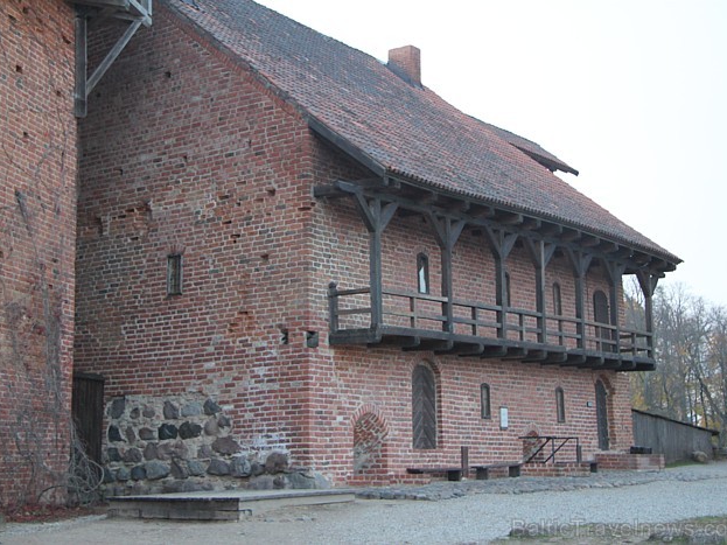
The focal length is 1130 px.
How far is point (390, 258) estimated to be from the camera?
2098 cm

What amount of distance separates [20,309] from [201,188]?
4.78 m

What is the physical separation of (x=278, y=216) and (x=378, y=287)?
219 centimetres

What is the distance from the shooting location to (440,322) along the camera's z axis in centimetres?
2200

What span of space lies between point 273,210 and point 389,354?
11.0 feet

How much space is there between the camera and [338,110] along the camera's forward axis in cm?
2084

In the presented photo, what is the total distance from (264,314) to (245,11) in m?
8.33

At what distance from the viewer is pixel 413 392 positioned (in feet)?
69.0

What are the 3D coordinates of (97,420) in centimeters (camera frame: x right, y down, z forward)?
(-492, 274, 2087)

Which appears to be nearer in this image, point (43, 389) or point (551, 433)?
point (43, 389)

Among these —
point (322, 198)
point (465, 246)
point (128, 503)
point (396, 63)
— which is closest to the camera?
point (128, 503)

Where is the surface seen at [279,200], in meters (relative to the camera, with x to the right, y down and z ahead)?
(-1.45, -1.25, 19.49)

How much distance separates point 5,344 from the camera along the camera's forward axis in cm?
1640

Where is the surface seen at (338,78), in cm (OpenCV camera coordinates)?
(-52, -411, 2392)

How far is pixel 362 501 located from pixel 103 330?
687 cm

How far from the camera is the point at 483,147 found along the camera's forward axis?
27.3 meters

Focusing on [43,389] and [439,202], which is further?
[439,202]

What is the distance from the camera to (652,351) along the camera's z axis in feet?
89.9

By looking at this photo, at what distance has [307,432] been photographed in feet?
60.7

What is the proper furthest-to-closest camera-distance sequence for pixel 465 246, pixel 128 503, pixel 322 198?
pixel 465 246 → pixel 322 198 → pixel 128 503

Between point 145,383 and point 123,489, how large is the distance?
1.96 meters

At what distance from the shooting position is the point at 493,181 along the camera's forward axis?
2328 cm

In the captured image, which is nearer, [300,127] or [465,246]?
[300,127]
